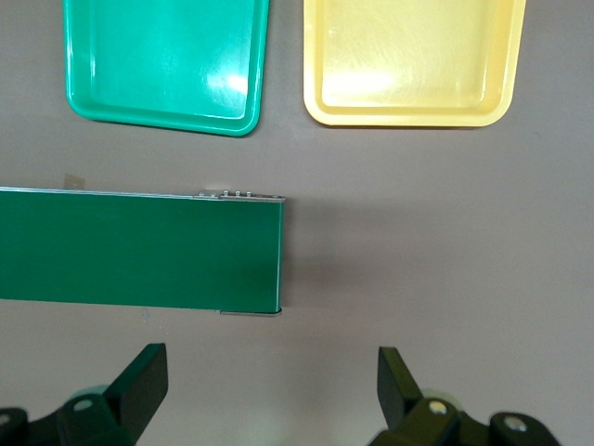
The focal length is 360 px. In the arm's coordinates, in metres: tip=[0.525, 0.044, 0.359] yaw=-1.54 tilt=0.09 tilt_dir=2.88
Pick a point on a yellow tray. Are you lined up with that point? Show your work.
Yellow tray: at (388, 62)
Spot straight below the gripper: (295, 216)
Offset right in the picture ≈ 0.125 m
Offset up in the picture ≈ 0.205 m
Picture right, in the arm's axes = (cos(yaw), sin(yaw)) = (cos(-1.54), sin(-1.54)) = (0.031, -1.000)
Picture up, in the arm's axes = (-sin(yaw), cos(yaw)) = (1.000, 0.031)
Move = offset right × picture right + offset up × picture up = 0.125 × (0.031, -1.000) + 0.205 × (1.000, 0.031) = (0.209, -0.119) m
Goal = tip + move = (0.525, 0.044) + (0.209, -0.119) = (0.734, -0.075) m
Distance to move = √(0.209² + (-0.119)²) = 0.241 m
Lined up (within 0.02 m)? 0.241 ≥ 0.02, so no
